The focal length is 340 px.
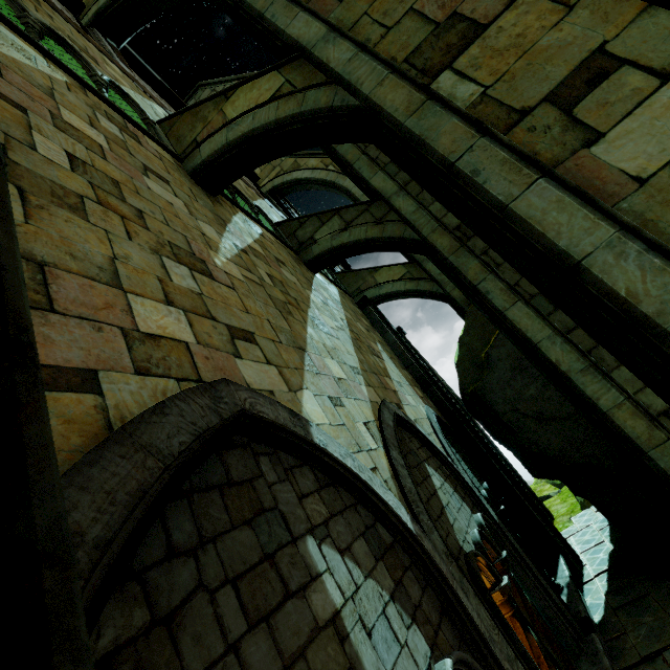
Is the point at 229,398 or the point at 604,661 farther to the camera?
the point at 604,661

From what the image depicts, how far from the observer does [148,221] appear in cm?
358

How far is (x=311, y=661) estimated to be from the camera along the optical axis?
1.72 metres

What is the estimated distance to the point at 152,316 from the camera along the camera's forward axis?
2.52m

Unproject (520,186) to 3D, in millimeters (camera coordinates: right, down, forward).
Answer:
(1955, -1559, 3525)

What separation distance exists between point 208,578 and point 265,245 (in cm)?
675

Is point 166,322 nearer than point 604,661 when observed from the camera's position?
Yes

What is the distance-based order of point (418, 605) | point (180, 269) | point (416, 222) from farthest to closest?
point (416, 222), point (180, 269), point (418, 605)

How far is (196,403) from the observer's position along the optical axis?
215 centimetres

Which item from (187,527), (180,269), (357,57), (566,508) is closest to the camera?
(187,527)

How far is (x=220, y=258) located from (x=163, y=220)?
0.84 metres

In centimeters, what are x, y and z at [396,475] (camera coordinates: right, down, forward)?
(76, 175, 417)

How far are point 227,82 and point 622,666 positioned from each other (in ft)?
65.5

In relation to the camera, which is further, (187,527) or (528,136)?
(528,136)

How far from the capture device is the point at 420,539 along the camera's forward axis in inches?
133

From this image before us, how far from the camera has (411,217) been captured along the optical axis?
8688 millimetres

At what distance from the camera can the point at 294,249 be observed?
32.6 ft

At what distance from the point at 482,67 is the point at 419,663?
5957mm

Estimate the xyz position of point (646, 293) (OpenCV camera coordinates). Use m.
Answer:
(2.68, -0.36, 2.88)

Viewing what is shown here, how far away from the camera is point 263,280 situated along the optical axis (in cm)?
551

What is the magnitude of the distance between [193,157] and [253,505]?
21.1 feet

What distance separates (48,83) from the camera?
400cm

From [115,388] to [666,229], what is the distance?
4.48 m
